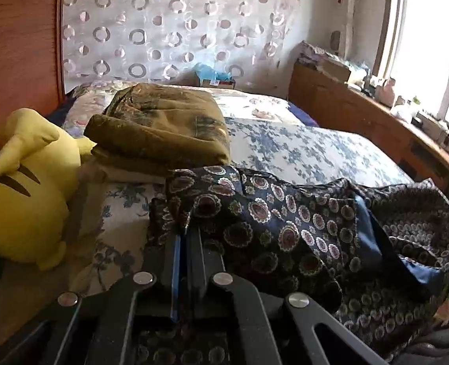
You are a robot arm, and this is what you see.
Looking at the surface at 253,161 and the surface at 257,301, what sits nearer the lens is the surface at 257,301.
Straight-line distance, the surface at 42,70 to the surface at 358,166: 1162mm.
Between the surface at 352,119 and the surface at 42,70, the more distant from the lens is the surface at 352,119.
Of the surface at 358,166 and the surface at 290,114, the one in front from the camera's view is the surface at 358,166.
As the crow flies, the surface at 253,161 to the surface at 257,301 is 308mm.
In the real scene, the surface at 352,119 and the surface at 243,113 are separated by 953mm, point to point.
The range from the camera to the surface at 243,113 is 1259mm.
